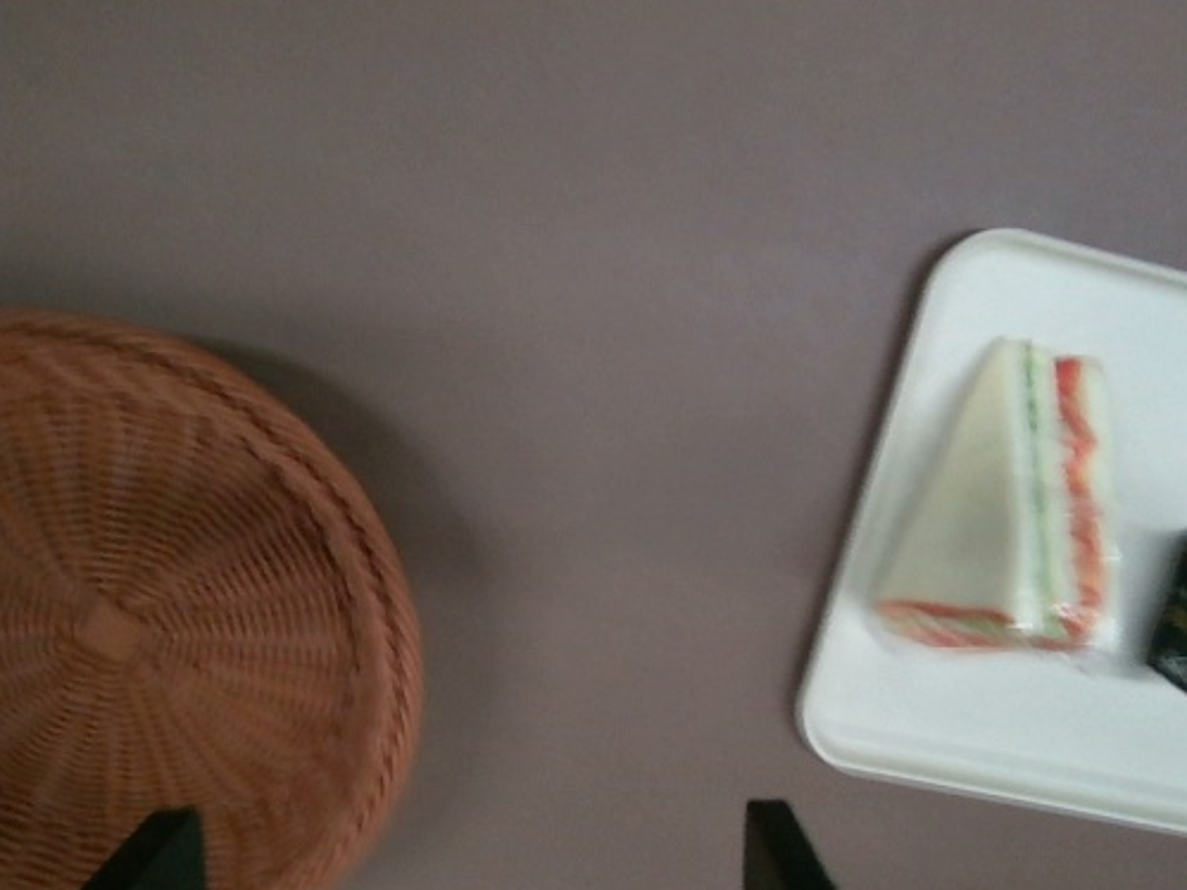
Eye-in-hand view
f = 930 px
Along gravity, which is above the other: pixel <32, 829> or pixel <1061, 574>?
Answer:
Pixel <1061, 574>
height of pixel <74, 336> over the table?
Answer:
55 millimetres
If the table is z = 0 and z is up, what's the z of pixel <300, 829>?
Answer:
35 millimetres
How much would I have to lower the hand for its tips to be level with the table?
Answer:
276 millimetres
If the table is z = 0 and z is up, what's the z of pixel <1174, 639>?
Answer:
21 millimetres
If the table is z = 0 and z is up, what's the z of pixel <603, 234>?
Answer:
0 millimetres
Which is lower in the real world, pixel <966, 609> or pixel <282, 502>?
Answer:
Pixel <282, 502>
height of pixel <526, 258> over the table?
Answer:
0 millimetres
